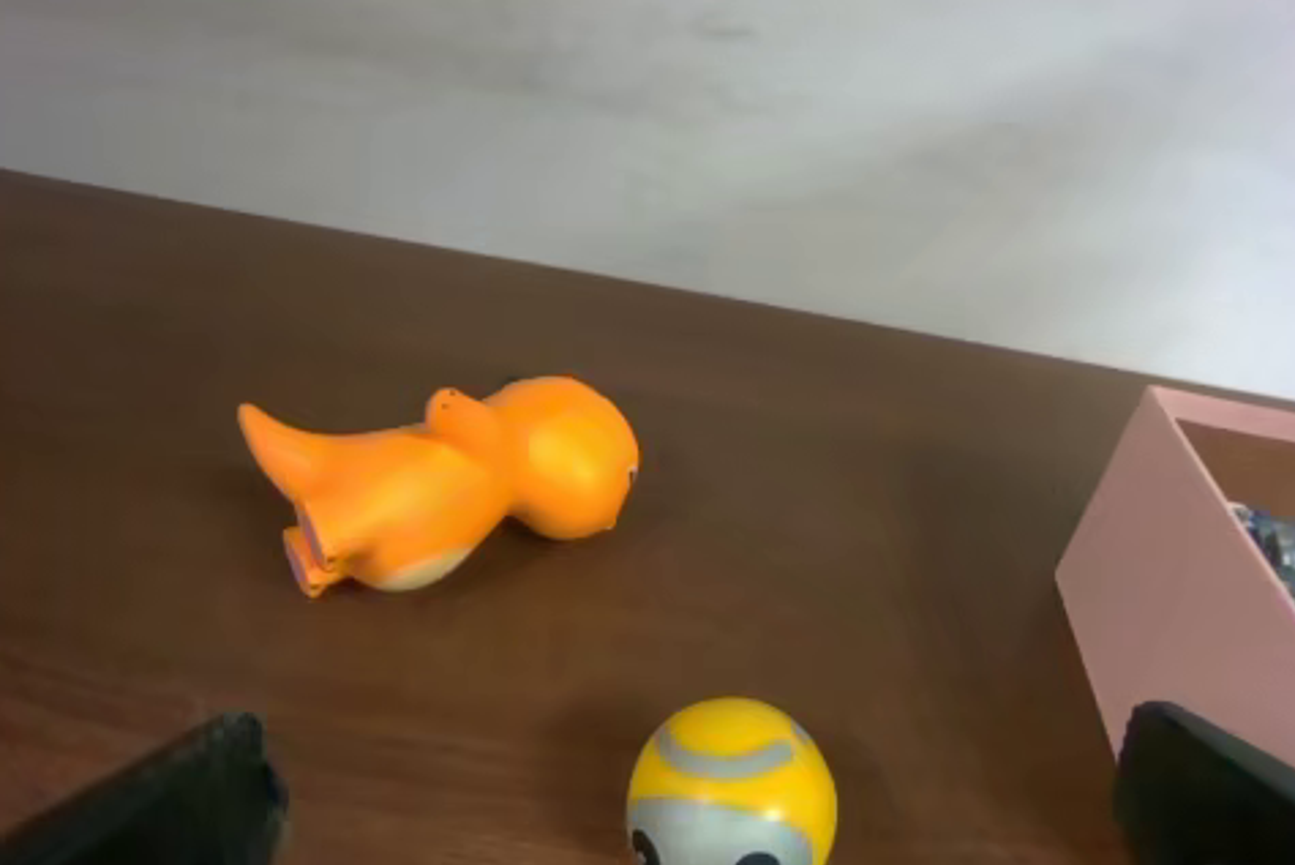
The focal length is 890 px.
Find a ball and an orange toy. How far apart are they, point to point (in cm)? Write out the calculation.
Ball: at (732, 809), depth ~ 22.5 cm
Orange toy: at (445, 481), depth ~ 31.8 cm
Gap across the image ~ 12.8 cm
Depth gap = 31.8 - 22.5 = 9.3 cm
Total distance = sqrt(gap across the image**2 + depth gap**2) = sqrt(12.8**2 + 9.3**2) = 15.8 cm
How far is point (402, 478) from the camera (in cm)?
30.8
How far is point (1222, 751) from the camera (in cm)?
7.9
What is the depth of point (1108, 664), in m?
0.343
